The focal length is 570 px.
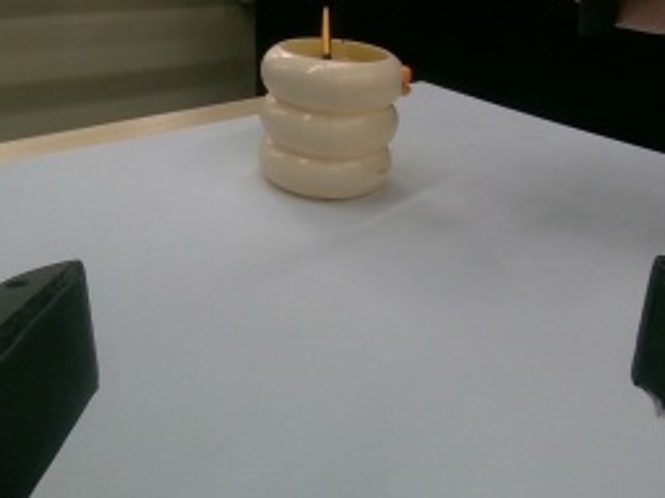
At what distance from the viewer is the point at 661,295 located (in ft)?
0.304

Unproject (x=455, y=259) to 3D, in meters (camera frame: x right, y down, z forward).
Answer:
(0.076, 0.006, 0.360)

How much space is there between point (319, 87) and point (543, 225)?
0.190m

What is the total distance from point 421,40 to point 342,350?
1.104 metres

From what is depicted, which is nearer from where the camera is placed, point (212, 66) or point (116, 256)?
point (116, 256)

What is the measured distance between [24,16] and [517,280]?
145.4 cm

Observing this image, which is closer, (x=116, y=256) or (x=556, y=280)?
(x=116, y=256)

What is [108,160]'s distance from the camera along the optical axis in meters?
0.436

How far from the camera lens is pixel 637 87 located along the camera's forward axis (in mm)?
895

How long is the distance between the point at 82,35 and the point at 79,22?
34mm

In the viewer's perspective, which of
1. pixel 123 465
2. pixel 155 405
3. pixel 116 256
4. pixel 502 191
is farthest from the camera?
pixel 502 191

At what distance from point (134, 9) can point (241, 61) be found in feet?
1.376

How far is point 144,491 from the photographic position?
196 mm

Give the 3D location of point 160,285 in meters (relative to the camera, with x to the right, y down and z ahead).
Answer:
(-0.093, 0.020, 0.301)

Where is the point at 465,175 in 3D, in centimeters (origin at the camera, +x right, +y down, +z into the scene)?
(11.2, -6.2, 48.4)

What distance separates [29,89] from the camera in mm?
1433

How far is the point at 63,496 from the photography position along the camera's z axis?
190mm

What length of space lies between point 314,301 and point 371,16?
1.204 metres

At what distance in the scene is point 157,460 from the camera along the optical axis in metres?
0.207

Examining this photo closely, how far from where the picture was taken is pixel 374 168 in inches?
16.13

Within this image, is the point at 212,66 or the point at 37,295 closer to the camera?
the point at 37,295

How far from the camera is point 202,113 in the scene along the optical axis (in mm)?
619

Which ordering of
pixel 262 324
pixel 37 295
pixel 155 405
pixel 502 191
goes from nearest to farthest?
pixel 37 295
pixel 155 405
pixel 262 324
pixel 502 191
